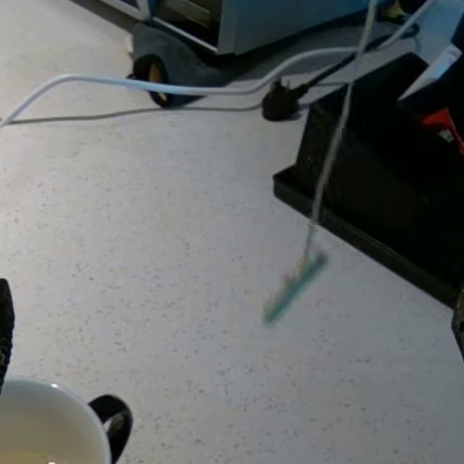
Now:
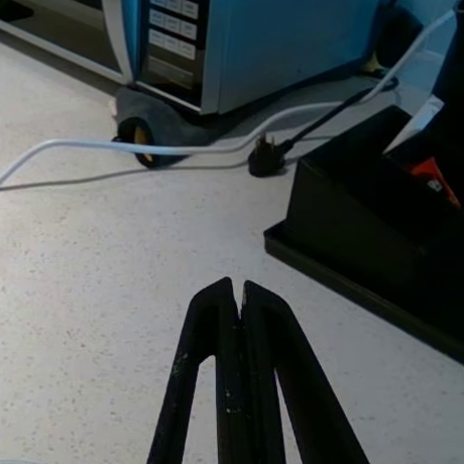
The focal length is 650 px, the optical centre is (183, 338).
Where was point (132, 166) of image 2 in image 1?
[146, 105]
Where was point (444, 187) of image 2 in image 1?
[455, 138]
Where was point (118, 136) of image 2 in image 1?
[133, 73]
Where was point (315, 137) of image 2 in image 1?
[330, 83]
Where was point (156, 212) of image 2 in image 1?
[168, 151]
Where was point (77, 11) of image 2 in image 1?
out of view
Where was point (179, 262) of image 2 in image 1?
[188, 202]
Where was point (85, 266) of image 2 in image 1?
[96, 202]
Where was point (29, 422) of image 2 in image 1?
[38, 348]
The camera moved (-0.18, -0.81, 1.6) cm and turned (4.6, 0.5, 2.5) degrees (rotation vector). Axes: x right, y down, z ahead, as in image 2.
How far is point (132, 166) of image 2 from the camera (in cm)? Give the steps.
Same point in image 1: (146, 105)
Lens distortion: small
Without the rotation = (146, 105) rotated by (-4.6, -0.5, -2.5) degrees = (133, 164)
Disparity in y = 164 − 166 = -2 px, too small to triangulate
Depth ≈ 66.7 cm
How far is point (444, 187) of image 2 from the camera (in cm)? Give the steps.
Same point in image 1: (455, 138)
Lens distortion: small
Without the rotation = (455, 138) rotated by (-4.6, -0.5, -2.5) degrees = (435, 183)
Disparity in x = 435 − 444 = -9 px, too small to triangulate
Depth ≈ 56.4 cm
